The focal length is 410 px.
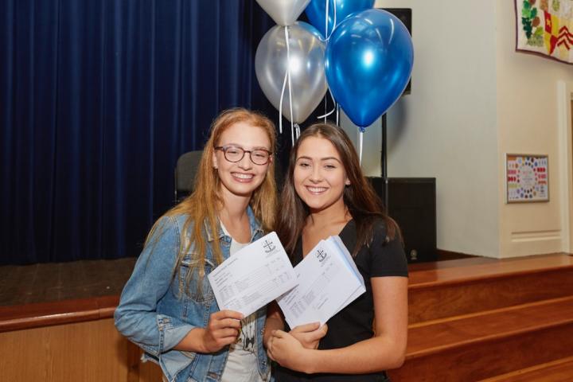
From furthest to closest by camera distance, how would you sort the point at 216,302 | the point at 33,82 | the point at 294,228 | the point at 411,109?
the point at 411,109 → the point at 33,82 → the point at 294,228 → the point at 216,302

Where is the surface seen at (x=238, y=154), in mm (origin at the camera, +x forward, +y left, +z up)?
(1004, 117, 88)

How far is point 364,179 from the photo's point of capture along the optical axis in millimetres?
1088

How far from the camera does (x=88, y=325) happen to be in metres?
1.57

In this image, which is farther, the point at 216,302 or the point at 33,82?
the point at 33,82

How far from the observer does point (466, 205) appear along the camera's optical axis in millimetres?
3152

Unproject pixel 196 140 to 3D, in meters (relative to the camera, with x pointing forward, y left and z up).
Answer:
(3.54, 0.77, 0.43)

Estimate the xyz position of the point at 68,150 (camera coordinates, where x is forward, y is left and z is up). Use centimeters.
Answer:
(313, 165, 30)

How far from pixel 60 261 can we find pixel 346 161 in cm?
285

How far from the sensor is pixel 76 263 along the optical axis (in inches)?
120

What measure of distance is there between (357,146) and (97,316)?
9.52ft

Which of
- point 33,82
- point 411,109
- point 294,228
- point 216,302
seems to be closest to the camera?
point 216,302

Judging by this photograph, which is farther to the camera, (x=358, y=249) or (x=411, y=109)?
(x=411, y=109)

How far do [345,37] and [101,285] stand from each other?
182 cm

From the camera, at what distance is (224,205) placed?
105 centimetres

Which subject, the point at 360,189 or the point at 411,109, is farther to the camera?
the point at 411,109

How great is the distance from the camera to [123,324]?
906 mm

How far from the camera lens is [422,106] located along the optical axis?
3.48 meters

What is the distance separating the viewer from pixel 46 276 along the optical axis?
8.47 ft

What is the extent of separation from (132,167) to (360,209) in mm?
2672

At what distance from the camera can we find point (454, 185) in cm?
324

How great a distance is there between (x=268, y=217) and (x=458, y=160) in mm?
2509

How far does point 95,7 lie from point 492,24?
117 inches
